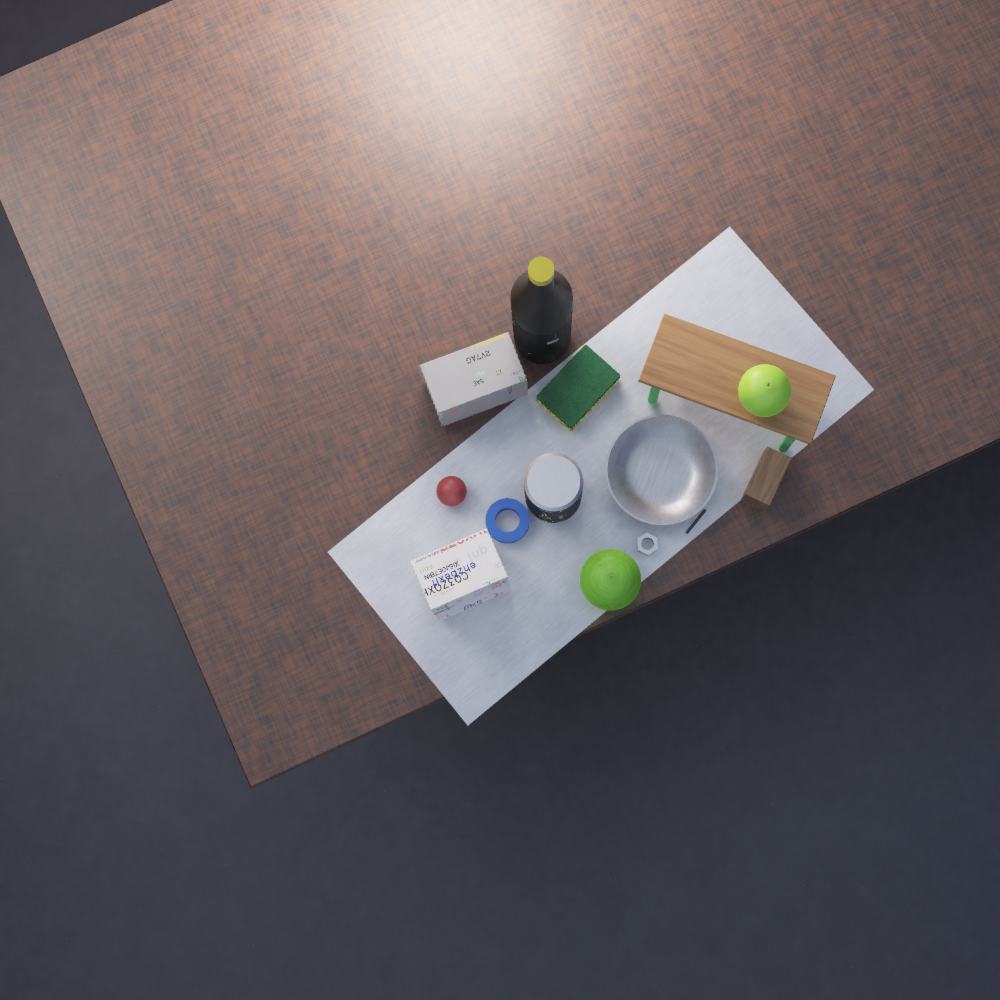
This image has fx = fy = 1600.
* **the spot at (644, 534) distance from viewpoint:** 6.8 ft
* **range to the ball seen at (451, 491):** 6.8 ft
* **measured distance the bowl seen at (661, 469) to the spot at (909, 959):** 4.3 ft
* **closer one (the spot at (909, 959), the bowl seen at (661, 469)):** The bowl seen at (661, 469)
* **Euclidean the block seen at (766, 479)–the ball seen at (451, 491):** 1.3 ft
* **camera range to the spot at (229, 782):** 9.8 ft
